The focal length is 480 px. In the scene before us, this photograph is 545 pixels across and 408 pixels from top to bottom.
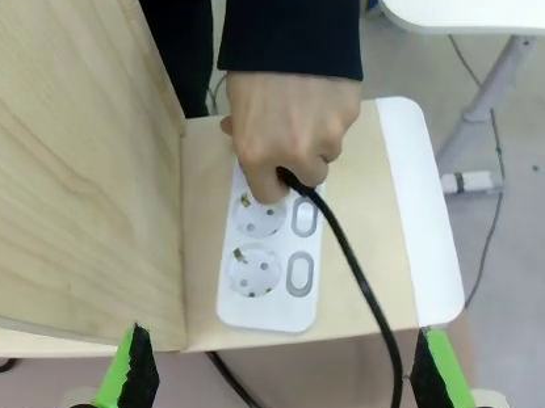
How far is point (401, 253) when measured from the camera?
36.3 centimetres

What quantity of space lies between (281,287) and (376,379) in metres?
0.139

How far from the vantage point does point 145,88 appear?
0.295 m

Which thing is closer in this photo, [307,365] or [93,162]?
[93,162]

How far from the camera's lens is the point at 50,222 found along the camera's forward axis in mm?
150

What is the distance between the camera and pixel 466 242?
1320 mm

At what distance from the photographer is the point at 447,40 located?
5.130ft

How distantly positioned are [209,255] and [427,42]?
1.470 m

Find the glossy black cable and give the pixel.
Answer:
(378, 312)

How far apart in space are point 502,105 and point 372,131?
1.301 metres

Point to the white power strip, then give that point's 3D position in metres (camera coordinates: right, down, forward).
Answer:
(272, 256), at (0.000, 0.037, 0.330)

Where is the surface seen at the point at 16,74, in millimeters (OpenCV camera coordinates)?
(-80, -41, 130)

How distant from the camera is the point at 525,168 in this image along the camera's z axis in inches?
54.73

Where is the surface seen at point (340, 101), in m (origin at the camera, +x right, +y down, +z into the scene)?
(0.042, -0.063, 0.287)

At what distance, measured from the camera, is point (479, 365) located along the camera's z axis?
3.953 ft

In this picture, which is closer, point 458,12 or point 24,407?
point 24,407

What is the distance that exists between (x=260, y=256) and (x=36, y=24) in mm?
225

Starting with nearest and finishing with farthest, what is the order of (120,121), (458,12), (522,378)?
(120,121) → (458,12) → (522,378)

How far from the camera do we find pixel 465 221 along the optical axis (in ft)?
4.397
